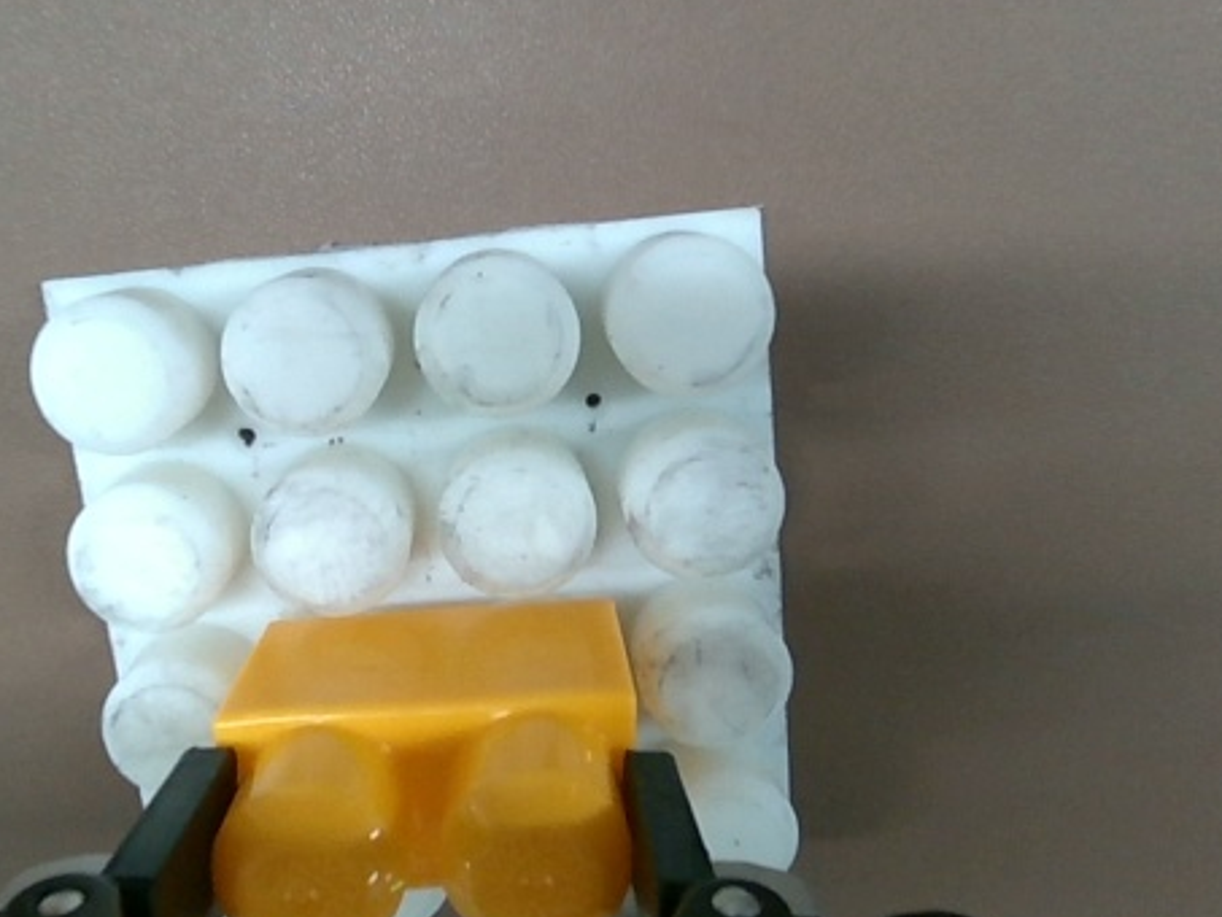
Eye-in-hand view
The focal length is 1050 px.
Query: Looking at the picture, what's the actual width of the yellow block at pixel (427,745)?
Result: I'd say 52 mm.
Query: depth of the yellow block at pixel (427,745)
Result: It's roughly 151 mm from the lens.
